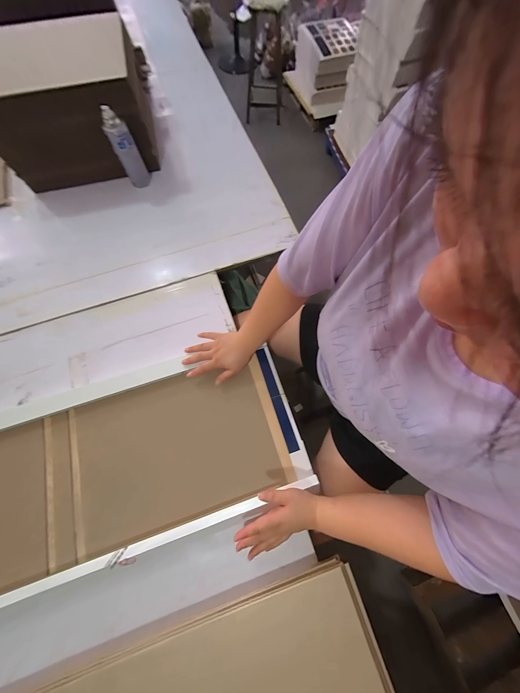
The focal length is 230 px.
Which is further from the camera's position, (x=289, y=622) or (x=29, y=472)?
(x=289, y=622)

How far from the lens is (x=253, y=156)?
0.845 m

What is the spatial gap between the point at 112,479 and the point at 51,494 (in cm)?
12.9

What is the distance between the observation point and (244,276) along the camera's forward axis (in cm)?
137.4

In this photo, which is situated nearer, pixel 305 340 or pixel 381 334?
pixel 381 334

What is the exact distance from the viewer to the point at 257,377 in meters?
0.556

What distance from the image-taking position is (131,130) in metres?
0.675

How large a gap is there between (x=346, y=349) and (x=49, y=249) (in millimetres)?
886

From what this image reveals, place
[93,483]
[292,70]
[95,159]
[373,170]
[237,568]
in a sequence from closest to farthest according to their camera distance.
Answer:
[373,170]
[237,568]
[93,483]
[95,159]
[292,70]

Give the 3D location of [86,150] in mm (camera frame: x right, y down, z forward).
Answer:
(-515, -581, 677)

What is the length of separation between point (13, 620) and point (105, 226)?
0.903 metres

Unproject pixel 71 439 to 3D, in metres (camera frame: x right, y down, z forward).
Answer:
(-0.434, 0.214, 0.525)

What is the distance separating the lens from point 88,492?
499 millimetres

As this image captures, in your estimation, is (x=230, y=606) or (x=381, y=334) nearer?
(x=381, y=334)

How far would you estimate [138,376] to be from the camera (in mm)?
539

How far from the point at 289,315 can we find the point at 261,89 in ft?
8.639

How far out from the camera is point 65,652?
40.3 centimetres

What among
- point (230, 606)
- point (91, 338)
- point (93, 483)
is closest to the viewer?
point (230, 606)

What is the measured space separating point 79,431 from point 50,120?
32.23 inches

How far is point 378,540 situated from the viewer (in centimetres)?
35.9

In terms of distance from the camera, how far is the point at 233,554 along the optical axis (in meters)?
0.459

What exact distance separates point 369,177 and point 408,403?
0.226 metres

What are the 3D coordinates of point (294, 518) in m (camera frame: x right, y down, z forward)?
(0.061, 0.303, 0.402)
